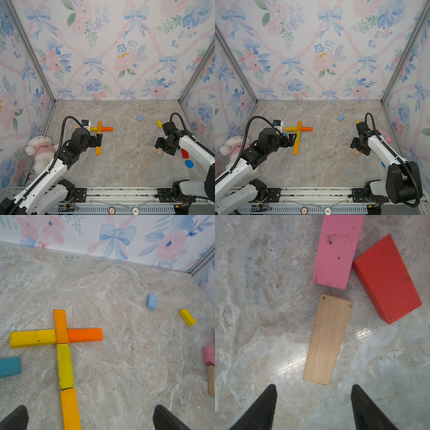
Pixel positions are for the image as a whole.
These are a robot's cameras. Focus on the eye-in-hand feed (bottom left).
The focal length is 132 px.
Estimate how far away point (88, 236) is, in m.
0.47
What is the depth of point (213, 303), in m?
0.65
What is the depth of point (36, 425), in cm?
23.0
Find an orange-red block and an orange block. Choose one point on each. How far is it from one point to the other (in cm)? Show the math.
Orange-red block: pixel (84, 335), depth ~ 32.1 cm
Orange block: pixel (61, 326), depth ~ 31.1 cm
Gap in the image plane ~ 5.9 cm
Depth gap = 32.1 - 31.1 = 1.0 cm
Total distance = sqrt(gap in the image plane**2 + depth gap**2) = sqrt(5.9**2 + 1.0**2) = 6.0 cm
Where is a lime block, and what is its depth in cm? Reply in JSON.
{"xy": [65, 366], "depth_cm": 27.4}
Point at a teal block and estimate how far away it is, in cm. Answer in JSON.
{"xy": [0, 368], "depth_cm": 23.8}
